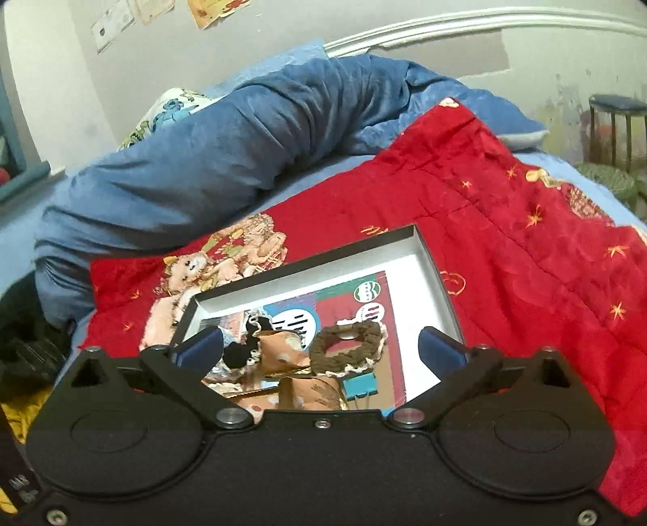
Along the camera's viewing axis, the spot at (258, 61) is 100 cm out.
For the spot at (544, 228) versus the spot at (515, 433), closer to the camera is the spot at (515, 433).
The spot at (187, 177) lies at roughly 62 cm from the camera.
